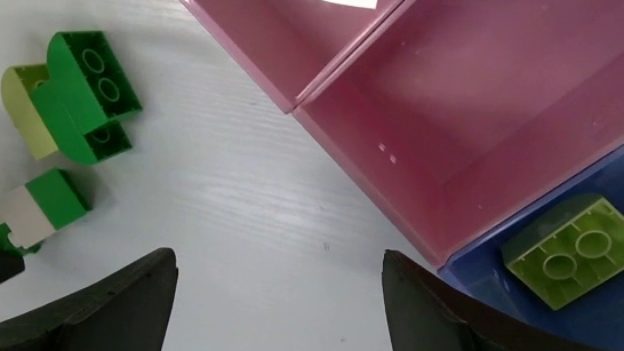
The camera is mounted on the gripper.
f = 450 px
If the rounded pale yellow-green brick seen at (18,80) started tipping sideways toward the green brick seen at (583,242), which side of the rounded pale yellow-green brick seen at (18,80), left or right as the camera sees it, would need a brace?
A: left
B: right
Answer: B
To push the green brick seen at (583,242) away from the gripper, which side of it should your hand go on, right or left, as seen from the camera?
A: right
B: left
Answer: B
